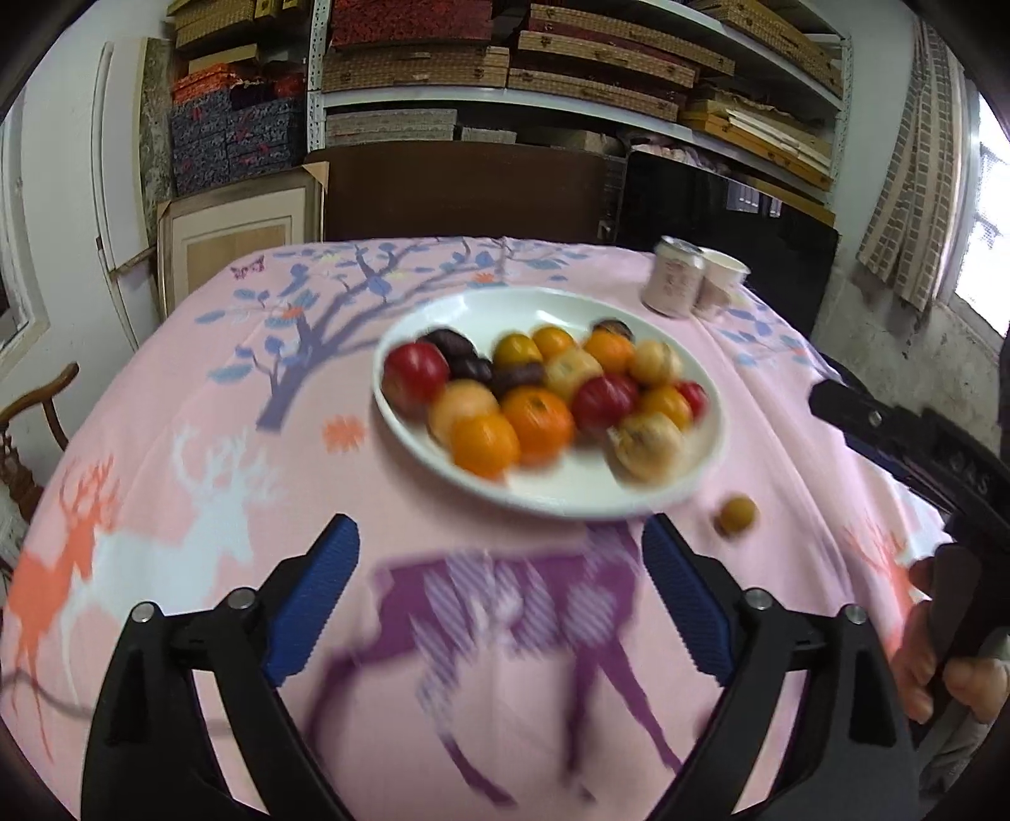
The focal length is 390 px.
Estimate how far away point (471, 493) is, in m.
0.224
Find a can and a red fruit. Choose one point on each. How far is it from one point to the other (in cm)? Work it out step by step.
Can: at (671, 289), depth ≈ 41.8 cm
Red fruit: at (608, 397), depth ≈ 22.2 cm
Gap across the image ≈ 20.2 cm
Depth gap = 41.8 - 22.2 = 19.6 cm
Total distance = sqrt(gap across the image^2 + depth gap^2) = sqrt(20.2^2 + 19.6^2) = 28.1 cm
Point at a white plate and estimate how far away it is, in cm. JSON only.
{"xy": [580, 485], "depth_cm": 22.5}
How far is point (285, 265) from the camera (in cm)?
45.4
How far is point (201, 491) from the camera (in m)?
0.192
